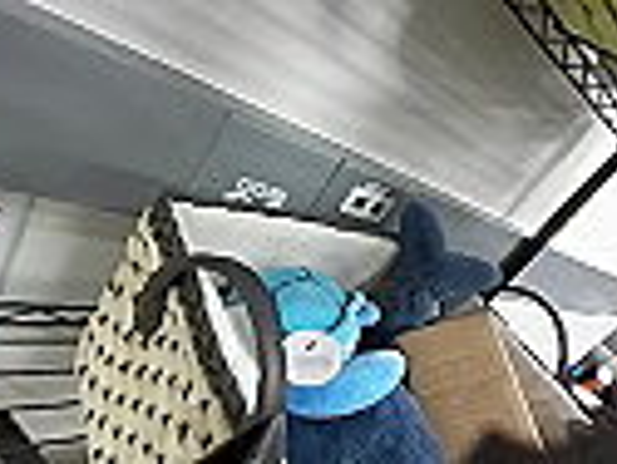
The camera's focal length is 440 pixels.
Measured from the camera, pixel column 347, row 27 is 41.0 centimeters away.
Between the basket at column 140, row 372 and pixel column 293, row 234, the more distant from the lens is pixel column 293, row 234.
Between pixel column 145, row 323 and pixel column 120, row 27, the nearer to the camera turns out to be pixel column 145, row 323.
